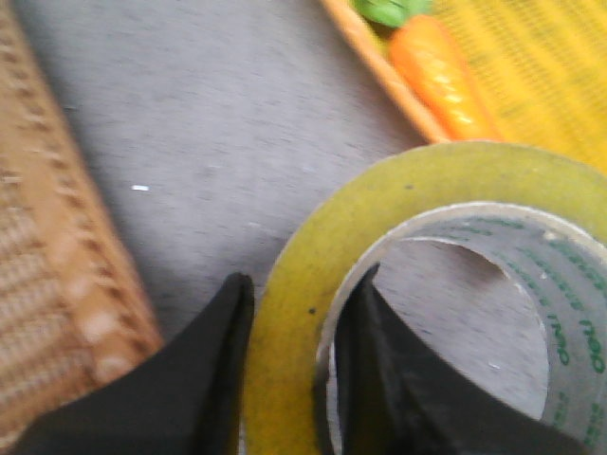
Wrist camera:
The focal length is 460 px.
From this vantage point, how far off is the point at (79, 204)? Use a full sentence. The point at (79, 204) sits 21.8 centimeters from the camera.
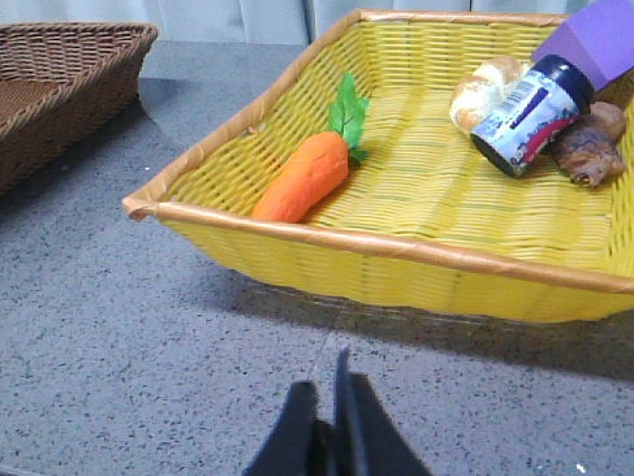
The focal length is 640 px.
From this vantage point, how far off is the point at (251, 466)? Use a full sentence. The point at (251, 466) sits 8.3 centimeters from the camera.
